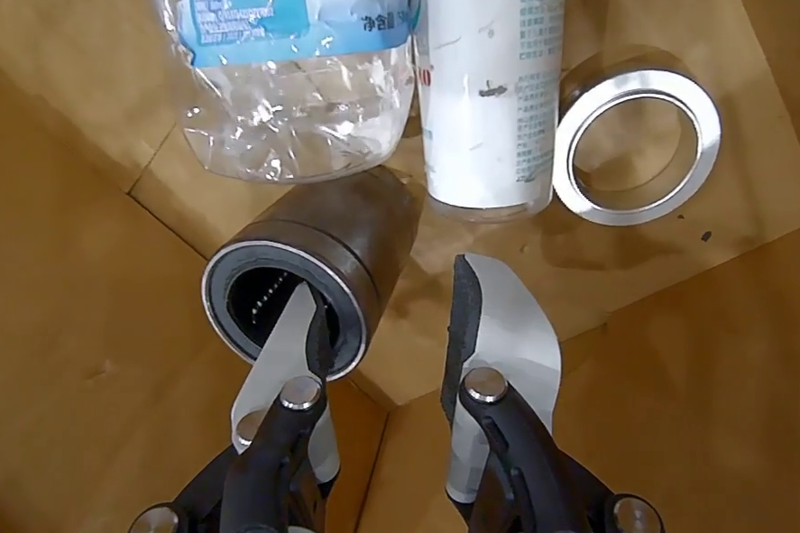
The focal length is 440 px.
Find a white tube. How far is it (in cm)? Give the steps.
Pixel: (491, 22)
Endpoints: (418, 16), (564, 16)
Apparent size = 564 - 418 = 146 px
Actual size ≈ 3.6 cm
Depth = focal length · actual size / apparent size = 440 · 3.6 / 146 = 10.8 cm
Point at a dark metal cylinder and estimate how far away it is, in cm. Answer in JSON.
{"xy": [344, 233], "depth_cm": 12.7}
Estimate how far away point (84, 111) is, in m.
0.174
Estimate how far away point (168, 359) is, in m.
0.172
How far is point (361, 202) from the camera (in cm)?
14.2
